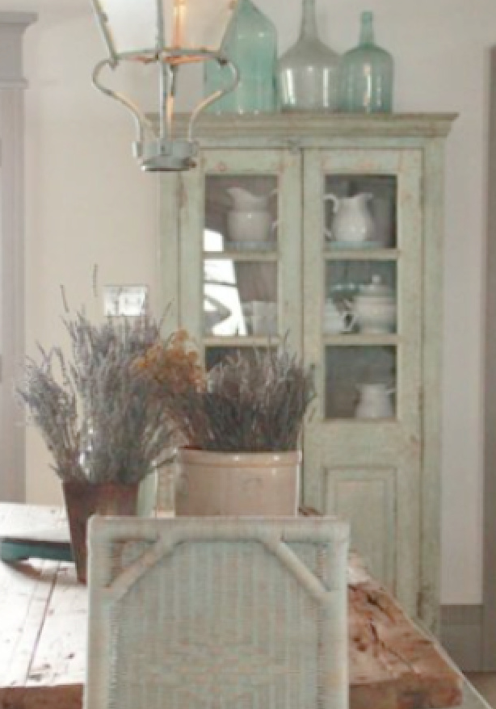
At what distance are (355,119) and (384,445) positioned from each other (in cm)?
108

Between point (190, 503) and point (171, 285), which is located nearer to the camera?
point (190, 503)

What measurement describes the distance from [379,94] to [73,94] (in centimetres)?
109

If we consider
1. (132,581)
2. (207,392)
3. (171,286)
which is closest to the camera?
(132,581)

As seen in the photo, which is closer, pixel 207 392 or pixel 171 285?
pixel 207 392

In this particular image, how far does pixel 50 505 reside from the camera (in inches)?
207

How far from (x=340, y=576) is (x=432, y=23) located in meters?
3.84

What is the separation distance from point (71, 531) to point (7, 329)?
2.52 metres

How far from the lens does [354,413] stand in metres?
5.12

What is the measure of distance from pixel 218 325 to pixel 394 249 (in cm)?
64

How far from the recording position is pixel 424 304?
5096 millimetres

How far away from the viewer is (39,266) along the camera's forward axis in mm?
5421

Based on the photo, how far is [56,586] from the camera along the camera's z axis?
297 cm

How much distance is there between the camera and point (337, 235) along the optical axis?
16.8 feet

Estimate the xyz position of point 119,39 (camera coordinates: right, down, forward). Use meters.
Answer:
(-0.23, -0.56, 2.74)

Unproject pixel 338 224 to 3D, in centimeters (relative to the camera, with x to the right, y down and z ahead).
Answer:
(30, -43, 511)

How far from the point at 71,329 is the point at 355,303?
225cm

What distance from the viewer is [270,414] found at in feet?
9.56

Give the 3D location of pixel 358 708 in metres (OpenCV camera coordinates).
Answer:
(0.16, 0.53, 2.23)

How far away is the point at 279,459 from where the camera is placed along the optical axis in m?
2.92

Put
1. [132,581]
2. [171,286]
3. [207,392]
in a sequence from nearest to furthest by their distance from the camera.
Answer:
1. [132,581]
2. [207,392]
3. [171,286]

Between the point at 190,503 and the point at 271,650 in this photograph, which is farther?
the point at 190,503

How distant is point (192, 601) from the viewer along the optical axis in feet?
6.60
